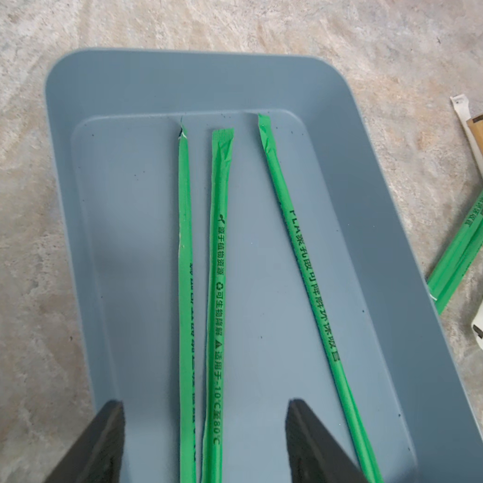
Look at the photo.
Prompt: In gripper-forward terms, how far away is the green straw at (351, 414) from the tips in m? Round it.
Response: Around 0.05 meters to go.

Prompt: Gripper-to-green straw at (351, 414) alignment offset, please. [m] Round it.
Response: Move the gripper 0.08 meters to the right and 0.08 meters down.

